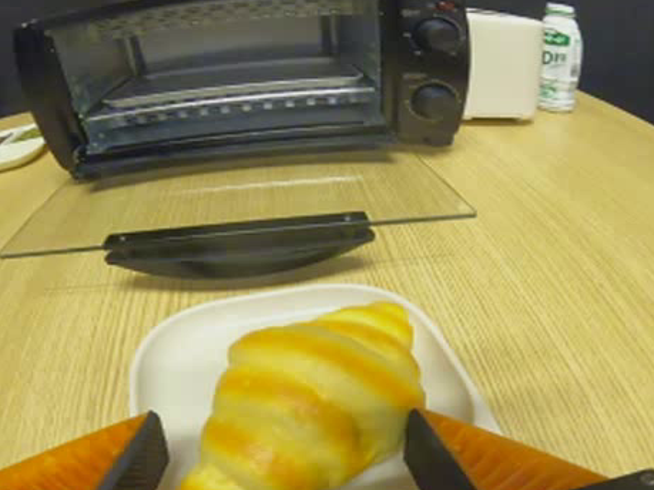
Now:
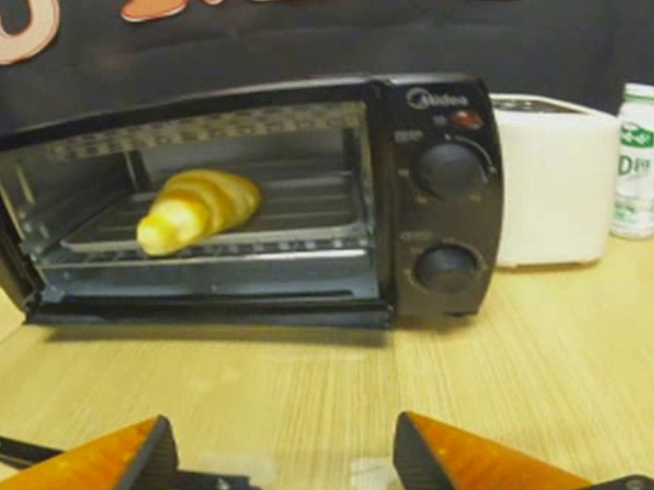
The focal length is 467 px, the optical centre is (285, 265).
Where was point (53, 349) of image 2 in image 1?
[103, 194]
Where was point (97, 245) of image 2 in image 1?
[137, 99]
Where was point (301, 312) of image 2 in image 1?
[328, 138]
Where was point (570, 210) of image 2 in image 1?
[513, 81]
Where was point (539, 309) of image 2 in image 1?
[498, 147]
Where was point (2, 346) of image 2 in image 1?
[44, 205]
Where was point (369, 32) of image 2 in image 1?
out of view
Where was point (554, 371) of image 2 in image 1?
[514, 176]
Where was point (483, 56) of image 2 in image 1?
out of view
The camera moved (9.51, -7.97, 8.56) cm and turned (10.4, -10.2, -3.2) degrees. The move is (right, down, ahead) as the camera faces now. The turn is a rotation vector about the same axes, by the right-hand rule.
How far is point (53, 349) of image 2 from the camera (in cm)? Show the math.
In image 1: (103, 194)
Lens distortion: too large to triangulate
Estimated depth ≈ 32.8 cm
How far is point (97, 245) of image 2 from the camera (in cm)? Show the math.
In image 1: (137, 99)
Lens distortion: too large to triangulate
Estimated depth ≈ 33.4 cm
